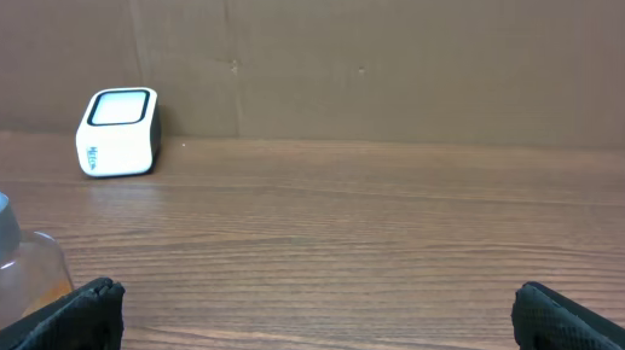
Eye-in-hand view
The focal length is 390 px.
forward gripper travel left to the bottle at [6, 276]: 64 mm.
TCP lateral offset to the bottle at [6, 276]: Left: 144 mm.
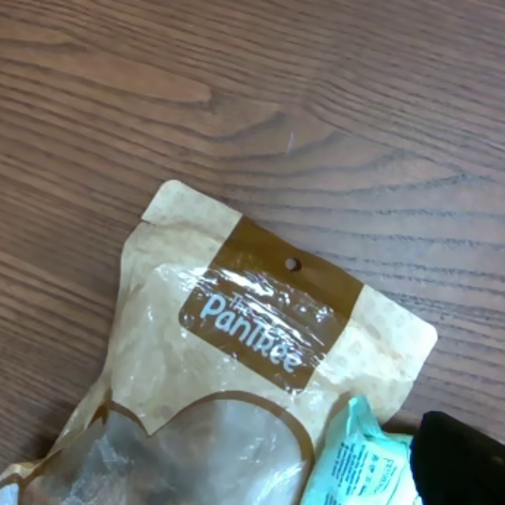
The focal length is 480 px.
forward gripper travel left to the brown Panitee snack bag at [255, 337]: 116 mm.
TCP lateral offset to the brown Panitee snack bag at [255, 337]: Right: 35 mm.
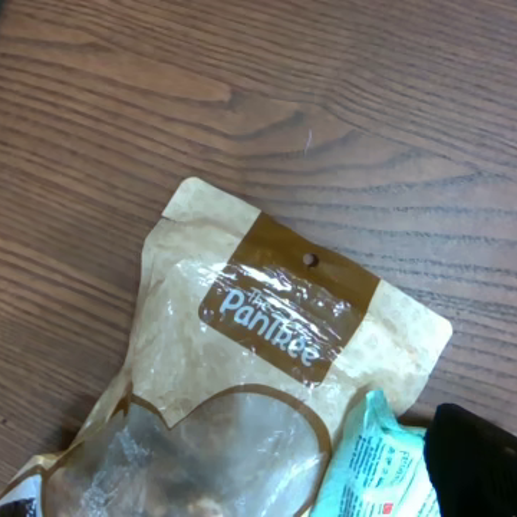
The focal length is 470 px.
forward gripper travel left to the teal packet at [376, 483]: 70 mm.
TCP lateral offset to the teal packet at [376, 483]: Right: 78 mm.
